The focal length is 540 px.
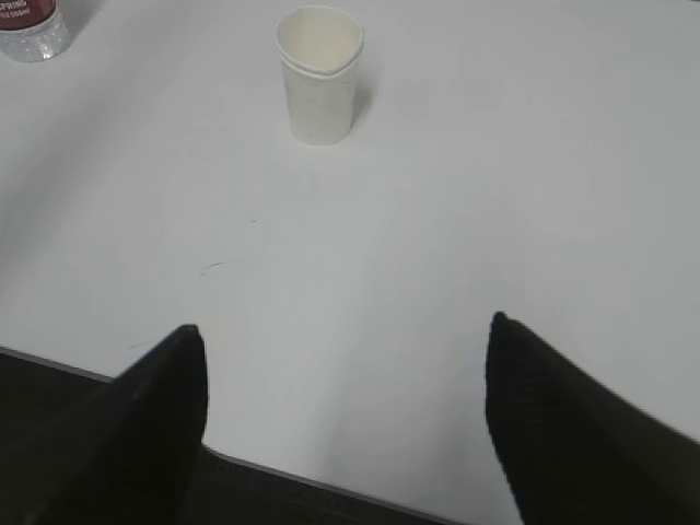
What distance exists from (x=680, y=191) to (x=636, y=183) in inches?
1.41

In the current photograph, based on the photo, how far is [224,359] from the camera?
13.72 inches

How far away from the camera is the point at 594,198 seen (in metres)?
0.44

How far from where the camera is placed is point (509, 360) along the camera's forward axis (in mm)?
110

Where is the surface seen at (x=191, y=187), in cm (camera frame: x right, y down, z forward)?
(-12.8, -4.4, 42.8)

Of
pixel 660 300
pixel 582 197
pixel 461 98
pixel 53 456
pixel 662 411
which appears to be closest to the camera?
pixel 53 456

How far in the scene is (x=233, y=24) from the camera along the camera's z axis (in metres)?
0.55

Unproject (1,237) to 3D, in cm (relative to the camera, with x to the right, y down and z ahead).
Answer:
(-25.6, -0.3, 39.5)

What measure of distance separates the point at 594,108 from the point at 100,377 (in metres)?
0.47

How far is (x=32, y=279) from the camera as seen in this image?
376mm

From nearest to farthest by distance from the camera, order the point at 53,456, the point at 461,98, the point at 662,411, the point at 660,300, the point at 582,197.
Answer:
1. the point at 53,456
2. the point at 662,411
3. the point at 660,300
4. the point at 582,197
5. the point at 461,98

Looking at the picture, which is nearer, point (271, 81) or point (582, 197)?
point (582, 197)

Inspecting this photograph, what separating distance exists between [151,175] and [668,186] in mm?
425

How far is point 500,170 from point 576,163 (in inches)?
2.66

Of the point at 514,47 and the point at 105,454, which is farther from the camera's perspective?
the point at 514,47

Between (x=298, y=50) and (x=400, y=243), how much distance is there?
0.18 meters

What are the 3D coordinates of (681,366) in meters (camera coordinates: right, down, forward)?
(0.218, 0.082, 0.358)

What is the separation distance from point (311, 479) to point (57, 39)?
466mm

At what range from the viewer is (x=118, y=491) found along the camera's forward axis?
77 mm

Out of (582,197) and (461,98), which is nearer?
(582,197)

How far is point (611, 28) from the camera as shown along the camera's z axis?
575 millimetres

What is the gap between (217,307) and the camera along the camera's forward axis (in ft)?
1.21

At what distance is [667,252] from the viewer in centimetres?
41.1
